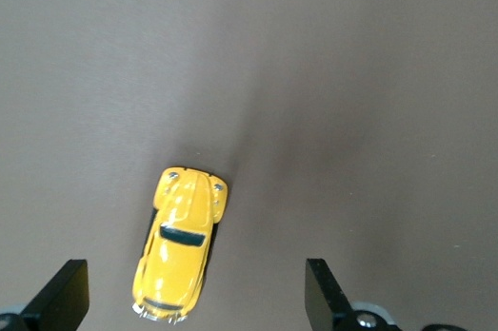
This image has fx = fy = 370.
Q1. Along the approach axis, how far is the yellow beetle car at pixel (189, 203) ahead of the jaws?
A. 10.9 cm B. 7.3 cm C. 16.4 cm
A1. B

Q2. Need the left-right offset of the yellow beetle car wrt the fingertips.
A2. 1.0 cm to the left.

Q3. Give the vertical distance between the gripper's pointing direction and the yellow beetle car in the hand-mounted camera view.
A3. 0.7 cm up.

